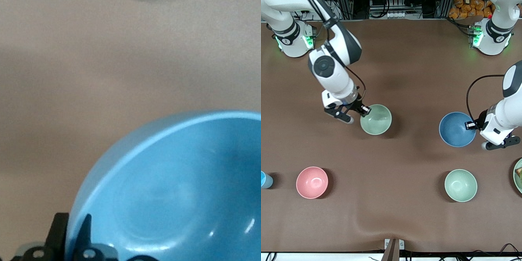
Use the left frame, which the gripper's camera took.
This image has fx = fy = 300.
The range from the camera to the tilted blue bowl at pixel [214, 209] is 0.20 meters.
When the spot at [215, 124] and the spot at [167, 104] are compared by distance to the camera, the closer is the spot at [215, 124].
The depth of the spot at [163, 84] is 0.35 meters.
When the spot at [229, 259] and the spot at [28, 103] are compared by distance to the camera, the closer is the spot at [229, 259].
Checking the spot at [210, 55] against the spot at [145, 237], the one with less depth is the spot at [145, 237].
